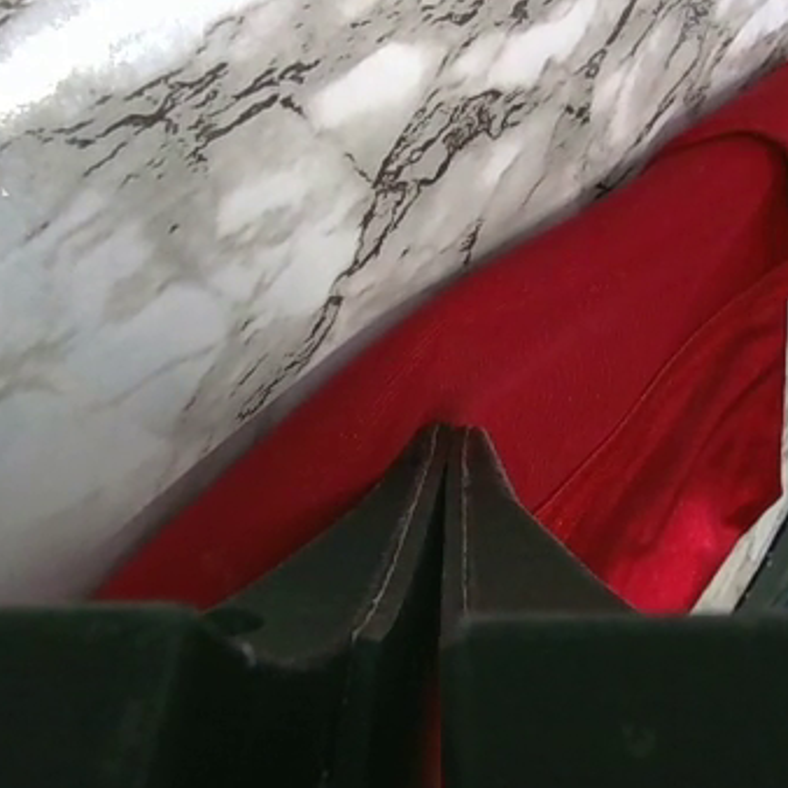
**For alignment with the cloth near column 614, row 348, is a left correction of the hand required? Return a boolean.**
False

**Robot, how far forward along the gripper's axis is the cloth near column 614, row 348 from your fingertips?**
32 mm forward.

